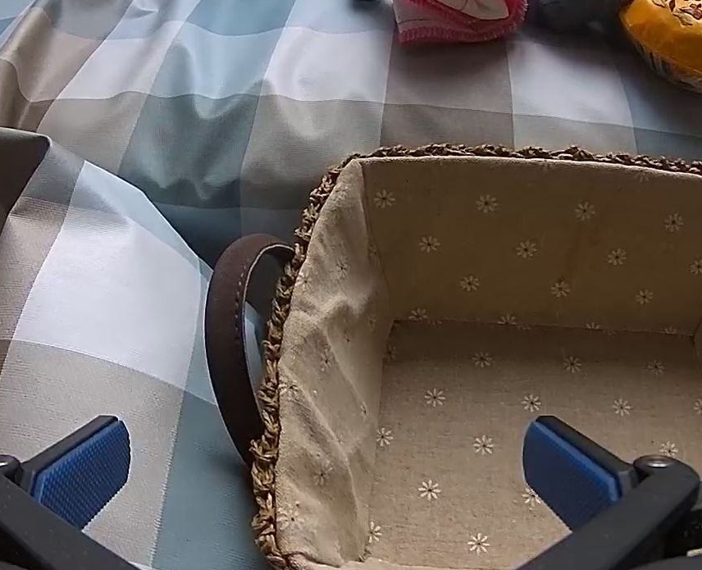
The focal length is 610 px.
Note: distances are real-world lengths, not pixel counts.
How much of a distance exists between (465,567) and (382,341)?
0.112 meters

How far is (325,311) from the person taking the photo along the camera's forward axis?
0.226 metres

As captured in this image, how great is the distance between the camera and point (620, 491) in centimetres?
9.3

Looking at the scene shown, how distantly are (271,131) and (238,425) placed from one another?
5.95 inches

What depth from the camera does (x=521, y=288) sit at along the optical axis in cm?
29.0

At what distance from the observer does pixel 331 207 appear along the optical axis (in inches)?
9.53

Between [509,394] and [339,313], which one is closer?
[339,313]

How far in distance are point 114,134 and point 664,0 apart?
11.43 inches

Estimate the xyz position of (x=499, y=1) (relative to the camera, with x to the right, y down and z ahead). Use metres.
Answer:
(0.079, -0.149, 0.291)

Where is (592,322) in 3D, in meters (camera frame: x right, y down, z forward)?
(0.124, 0.019, 0.297)

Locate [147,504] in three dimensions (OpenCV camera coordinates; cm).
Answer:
(-5.9, 6.5, 16.4)

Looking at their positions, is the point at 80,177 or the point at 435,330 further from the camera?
the point at 435,330

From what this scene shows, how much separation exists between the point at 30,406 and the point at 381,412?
0.522 ft

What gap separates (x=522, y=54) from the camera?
11.91 inches

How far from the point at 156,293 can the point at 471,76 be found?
18.8cm

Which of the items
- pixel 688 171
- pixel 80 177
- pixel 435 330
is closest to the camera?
pixel 80 177

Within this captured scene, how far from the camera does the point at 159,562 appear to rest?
0.505 ft

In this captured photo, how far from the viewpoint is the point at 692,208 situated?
250 millimetres

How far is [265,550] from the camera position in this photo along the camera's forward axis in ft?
0.525

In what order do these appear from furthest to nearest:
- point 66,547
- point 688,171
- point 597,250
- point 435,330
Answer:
1. point 435,330
2. point 597,250
3. point 688,171
4. point 66,547

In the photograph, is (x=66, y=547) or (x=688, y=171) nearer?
(x=66, y=547)

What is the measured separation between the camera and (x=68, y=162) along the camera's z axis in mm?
224

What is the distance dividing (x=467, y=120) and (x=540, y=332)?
11.2cm
